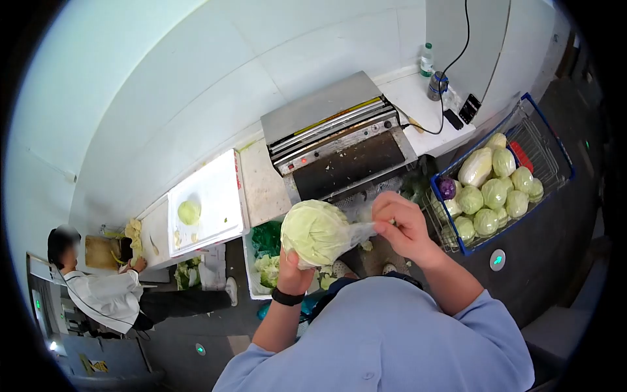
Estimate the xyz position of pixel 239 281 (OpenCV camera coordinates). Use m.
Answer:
(-0.663, 0.832, 1.620)

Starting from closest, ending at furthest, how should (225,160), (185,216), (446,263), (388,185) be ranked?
(446,263) → (185,216) → (225,160) → (388,185)

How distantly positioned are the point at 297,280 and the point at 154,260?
131.2 centimetres

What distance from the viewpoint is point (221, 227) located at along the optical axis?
88.0 cm

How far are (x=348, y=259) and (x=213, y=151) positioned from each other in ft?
3.740

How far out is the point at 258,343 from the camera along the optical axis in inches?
13.14

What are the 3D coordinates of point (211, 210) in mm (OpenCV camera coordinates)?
(-517, 99, 940)

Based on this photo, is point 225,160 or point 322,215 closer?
point 322,215

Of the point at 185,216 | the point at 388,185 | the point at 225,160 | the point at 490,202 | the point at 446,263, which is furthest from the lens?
the point at 388,185

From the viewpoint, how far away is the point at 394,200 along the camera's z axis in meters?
0.264

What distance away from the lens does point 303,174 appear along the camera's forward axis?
72.5cm

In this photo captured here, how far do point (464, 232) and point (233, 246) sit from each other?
181.3cm

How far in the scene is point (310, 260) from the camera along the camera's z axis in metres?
0.304

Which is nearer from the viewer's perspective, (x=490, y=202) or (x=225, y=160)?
(x=490, y=202)

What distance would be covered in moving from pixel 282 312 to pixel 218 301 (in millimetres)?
1229

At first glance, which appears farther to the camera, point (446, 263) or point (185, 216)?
point (185, 216)

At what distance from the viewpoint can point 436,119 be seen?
0.731 metres

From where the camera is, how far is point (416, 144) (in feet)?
2.355

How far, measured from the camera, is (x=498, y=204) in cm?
54.8

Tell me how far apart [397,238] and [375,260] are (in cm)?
119.3

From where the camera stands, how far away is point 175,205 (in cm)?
105.8

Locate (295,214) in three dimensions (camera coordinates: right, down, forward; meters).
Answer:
(-0.027, 0.038, 0.326)

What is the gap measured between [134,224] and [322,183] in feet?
5.488
